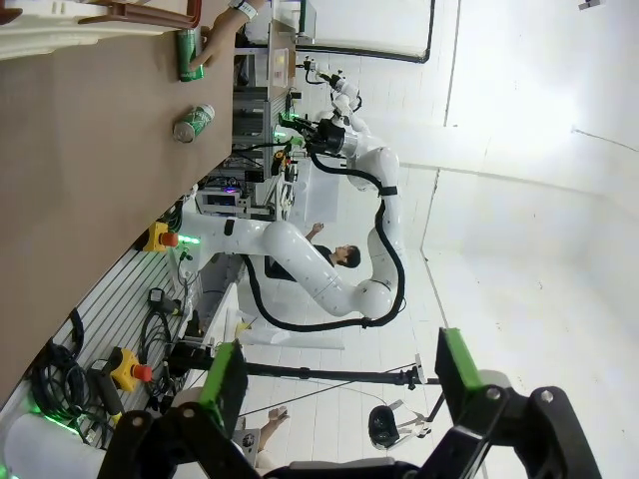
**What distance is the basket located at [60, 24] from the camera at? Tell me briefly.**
Somewhere near 5.7 inches.

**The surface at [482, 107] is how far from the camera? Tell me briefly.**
Roughly 159.6 inches from the viewpoint.

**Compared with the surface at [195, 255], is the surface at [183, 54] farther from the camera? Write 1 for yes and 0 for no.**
0

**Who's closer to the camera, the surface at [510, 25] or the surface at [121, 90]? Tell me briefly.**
The surface at [121, 90], it seems.

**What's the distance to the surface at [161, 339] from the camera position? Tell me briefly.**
I'd estimate 39.6 inches.

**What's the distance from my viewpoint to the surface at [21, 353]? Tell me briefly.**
Maybe 12.2 inches.

